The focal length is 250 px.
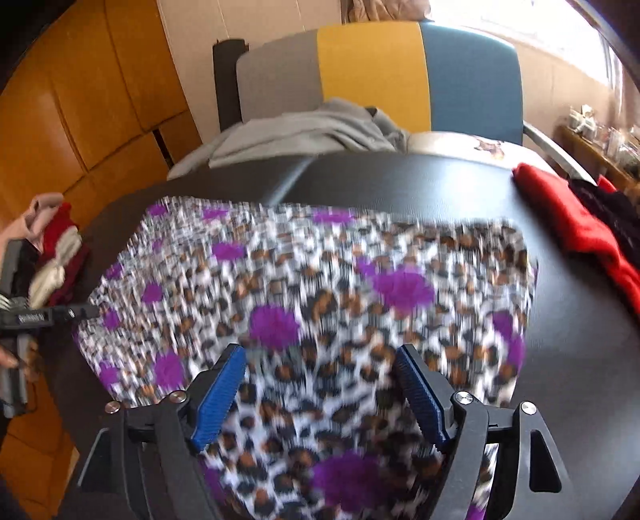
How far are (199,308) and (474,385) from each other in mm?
191

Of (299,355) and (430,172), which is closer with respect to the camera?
(299,355)

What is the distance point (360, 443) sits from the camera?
10.1 cm

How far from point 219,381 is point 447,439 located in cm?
8.8

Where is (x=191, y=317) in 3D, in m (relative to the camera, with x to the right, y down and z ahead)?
(-0.096, 0.030, 0.170)

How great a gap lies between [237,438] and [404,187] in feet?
0.968

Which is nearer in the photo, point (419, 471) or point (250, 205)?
point (419, 471)

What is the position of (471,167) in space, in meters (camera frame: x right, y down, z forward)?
(0.233, -0.168, 0.289)

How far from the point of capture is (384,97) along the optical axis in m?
0.643

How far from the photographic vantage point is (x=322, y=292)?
0.526 ft

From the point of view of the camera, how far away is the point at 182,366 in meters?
0.145

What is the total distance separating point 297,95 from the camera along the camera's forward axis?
73.4 centimetres

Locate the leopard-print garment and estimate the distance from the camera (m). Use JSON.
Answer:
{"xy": [320, 288], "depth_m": 0.162}

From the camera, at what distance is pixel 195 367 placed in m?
0.143

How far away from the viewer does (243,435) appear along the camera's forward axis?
0.364 ft

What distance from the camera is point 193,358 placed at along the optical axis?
0.485 ft

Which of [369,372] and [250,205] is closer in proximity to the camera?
[369,372]

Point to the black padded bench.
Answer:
(580, 320)

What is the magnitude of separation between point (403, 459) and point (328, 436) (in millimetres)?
40
